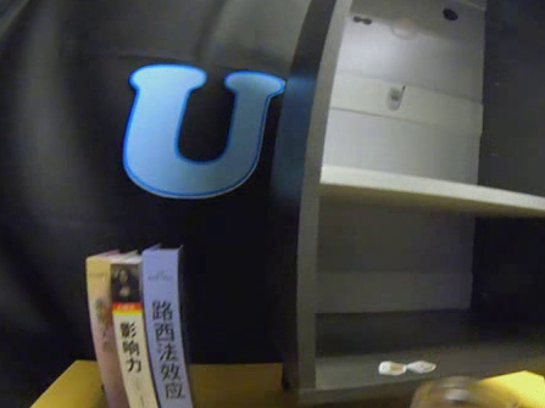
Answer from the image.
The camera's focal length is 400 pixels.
Could you estimate how far the spot at pixel [246, 202] is from the camera, in cm? Return JSON. -> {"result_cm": 74.5}
Checking: how far is the spot at pixel [266, 364] from my camera right now, in cm? Return JSON. -> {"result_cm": 70.0}
Between the spot at pixel [266, 364] and the spot at pixel [212, 146], what's the distance, in cm? Return JSON. -> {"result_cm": 47.7}
How far away from the viewer does the spot at pixel [260, 129] sit, in cm? Return JSON. -> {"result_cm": 76.4}
What is the distance between the camera and the spot at pixel [312, 261], in cm? Return JSON. -> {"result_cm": 32.4}
does the spot at pixel [212, 146] sit further than 200 cm away from the lens
Return JSON. -> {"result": false}
Estimate how far the spot at pixel [154, 301] lies from the spot at pixel [260, 129] in the physical scene. Measure in cm. Return JSON. -> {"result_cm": 48.4}
how far apart the spot at pixel [312, 261] and the spot at pixel [246, 202]
Measure in cm. Return JSON. -> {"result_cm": 43.3}
